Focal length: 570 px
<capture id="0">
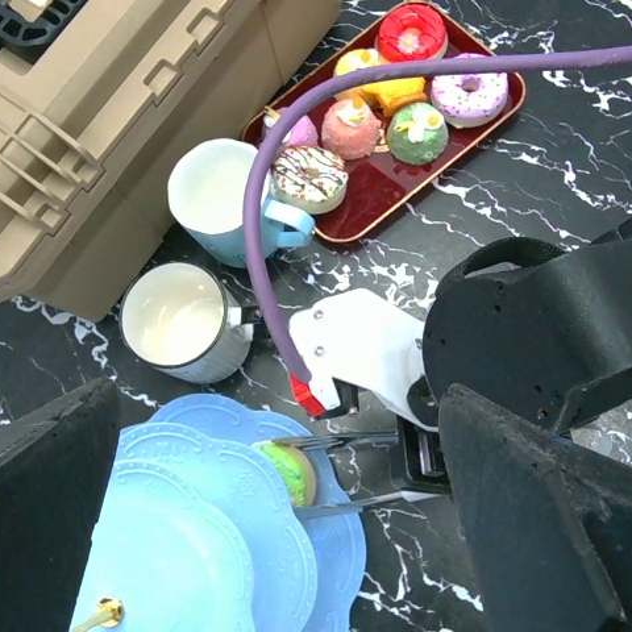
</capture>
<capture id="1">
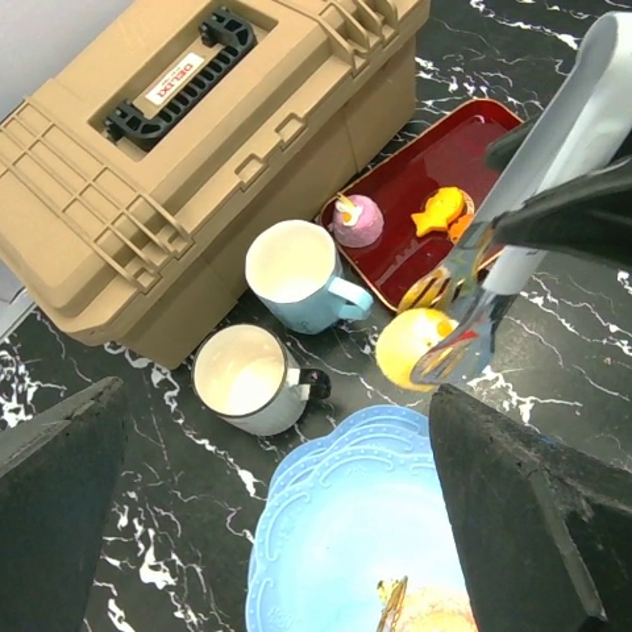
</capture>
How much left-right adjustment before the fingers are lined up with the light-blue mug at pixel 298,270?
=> With respect to the gripper tips, the lateral displacement of the light-blue mug at pixel 298,270 is 0.013 m right.
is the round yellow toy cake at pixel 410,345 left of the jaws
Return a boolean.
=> False
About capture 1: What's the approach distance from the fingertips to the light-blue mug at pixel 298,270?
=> Along the tool axis, the light-blue mug at pixel 298,270 sits beyond the tool tip by 0.275 m.
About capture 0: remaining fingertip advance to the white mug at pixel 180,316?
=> Counting only the direction the gripper points, the white mug at pixel 180,316 is ahead of the jaw tips by 0.206 m.
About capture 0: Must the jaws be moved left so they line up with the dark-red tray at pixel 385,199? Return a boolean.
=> False
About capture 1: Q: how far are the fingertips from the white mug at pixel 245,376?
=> The Euclidean distance from the gripper fingertips to the white mug at pixel 245,376 is 0.353 m.
